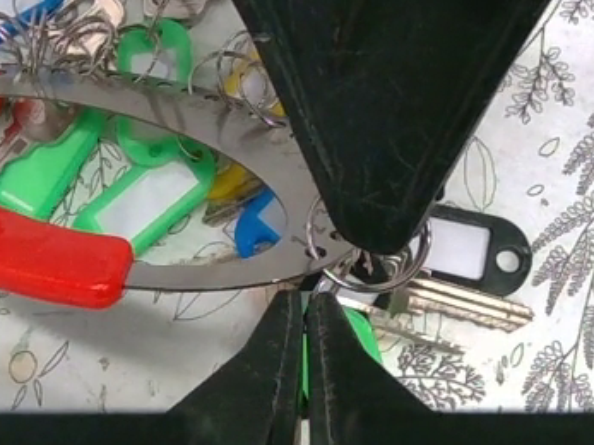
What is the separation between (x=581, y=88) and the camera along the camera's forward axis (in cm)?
20.3

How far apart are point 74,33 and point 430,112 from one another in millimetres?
146

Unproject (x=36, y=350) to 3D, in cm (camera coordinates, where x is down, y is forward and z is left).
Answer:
(3.5, 20.4, 7.1)

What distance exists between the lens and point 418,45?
4.29 inches

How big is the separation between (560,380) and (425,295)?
0.130ft

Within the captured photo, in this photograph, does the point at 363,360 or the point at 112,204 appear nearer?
the point at 363,360

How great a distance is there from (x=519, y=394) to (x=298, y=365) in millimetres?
100

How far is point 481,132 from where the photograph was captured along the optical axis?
20.3 centimetres

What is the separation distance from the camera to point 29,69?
0.210 m

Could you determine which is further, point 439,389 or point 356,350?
point 439,389

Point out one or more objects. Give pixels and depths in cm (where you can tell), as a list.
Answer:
- keys [45, 165]: 21.3 cm
- keyring [189, 271]

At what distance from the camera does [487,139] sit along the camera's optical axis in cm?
20.3

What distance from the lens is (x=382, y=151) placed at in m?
0.122

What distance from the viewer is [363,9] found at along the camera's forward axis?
10.9cm

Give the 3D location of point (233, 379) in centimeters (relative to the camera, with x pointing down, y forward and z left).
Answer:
(2.0, 9.7, 0.8)

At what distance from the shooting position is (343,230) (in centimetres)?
13.4

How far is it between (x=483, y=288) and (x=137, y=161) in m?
0.103

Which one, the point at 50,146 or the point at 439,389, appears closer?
the point at 439,389
